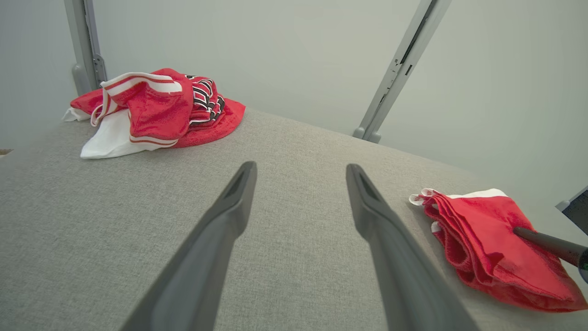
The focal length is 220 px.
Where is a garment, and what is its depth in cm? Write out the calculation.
Pixel: (178, 115)
Opposite edges: (148, 73), (159, 147)
Size in pixels = sqrt((159 - 148)^2 + (147 - 73)^2) = 75 px
Physical size ≈ 8.4 cm
Depth = focal length * physical size / size in pixels = 220 * 8.4 / 75 = 24.6 cm
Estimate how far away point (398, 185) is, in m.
0.371
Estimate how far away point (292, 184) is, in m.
0.306
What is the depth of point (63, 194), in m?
0.218
